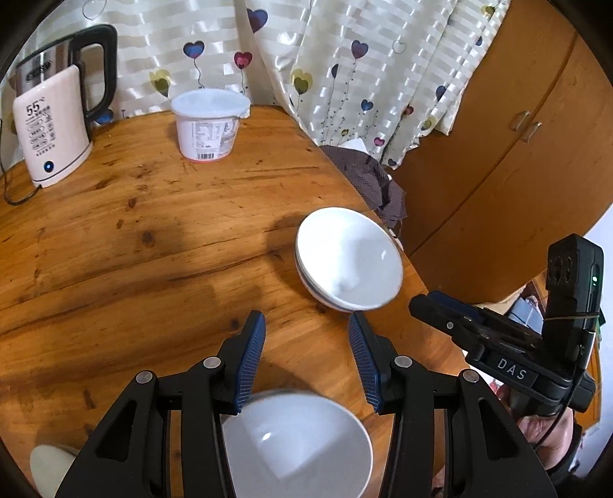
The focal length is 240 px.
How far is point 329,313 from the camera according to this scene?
0.802 feet

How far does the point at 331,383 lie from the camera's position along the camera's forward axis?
0.665 ft

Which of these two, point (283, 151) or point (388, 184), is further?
point (388, 184)

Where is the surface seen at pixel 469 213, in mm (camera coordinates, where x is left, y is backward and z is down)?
(-624, -723, -165)

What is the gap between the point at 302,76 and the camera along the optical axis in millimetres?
484

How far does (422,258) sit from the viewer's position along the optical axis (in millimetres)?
968

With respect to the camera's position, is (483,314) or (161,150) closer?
(483,314)

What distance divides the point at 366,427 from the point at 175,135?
1.669 feet

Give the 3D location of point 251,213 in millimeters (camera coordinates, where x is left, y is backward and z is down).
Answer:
(66, -285, -53)

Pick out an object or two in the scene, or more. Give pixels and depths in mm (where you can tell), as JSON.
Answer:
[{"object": "wooden cabinet", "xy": [517, 153]}, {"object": "cream electric kettle", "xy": [50, 115]}, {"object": "lidded white tub", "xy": [209, 123], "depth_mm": 253}, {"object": "metal dish", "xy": [295, 448], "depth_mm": 150}, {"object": "cream plate", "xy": [50, 466]}]

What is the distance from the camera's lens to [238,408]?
0.213 ft

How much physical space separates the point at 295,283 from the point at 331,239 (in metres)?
0.061

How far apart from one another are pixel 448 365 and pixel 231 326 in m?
0.280

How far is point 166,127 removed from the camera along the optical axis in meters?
0.339

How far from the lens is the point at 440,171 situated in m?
0.769

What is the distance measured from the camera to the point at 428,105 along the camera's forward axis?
604mm

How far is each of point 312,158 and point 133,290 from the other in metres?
0.354

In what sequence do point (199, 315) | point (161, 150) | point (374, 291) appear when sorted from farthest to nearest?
point (161, 150), point (374, 291), point (199, 315)
